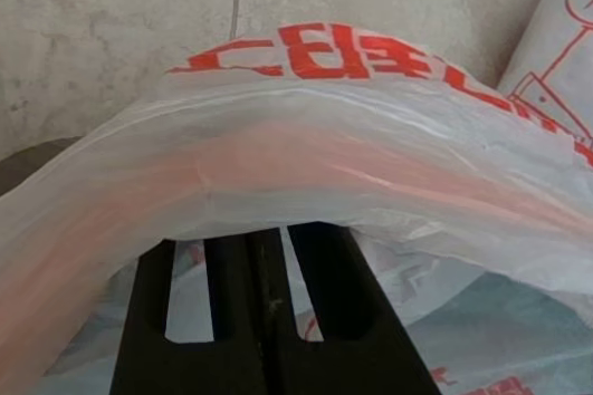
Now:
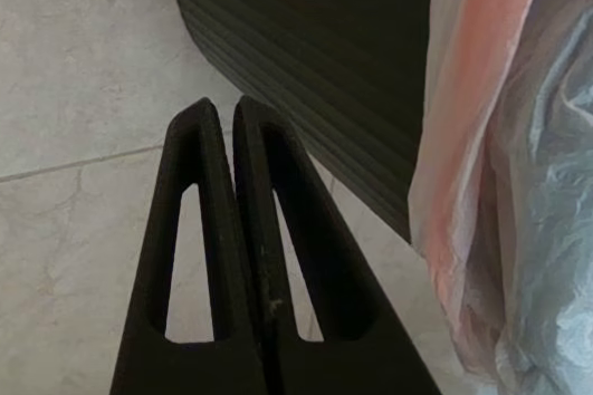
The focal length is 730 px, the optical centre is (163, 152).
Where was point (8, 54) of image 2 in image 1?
out of view
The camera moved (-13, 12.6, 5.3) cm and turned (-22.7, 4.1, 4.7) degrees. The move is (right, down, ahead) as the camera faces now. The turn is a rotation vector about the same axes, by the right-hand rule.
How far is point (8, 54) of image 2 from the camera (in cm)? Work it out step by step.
Match in image 1: out of view, so can't triangulate
Estimated depth ~ 37.4 cm
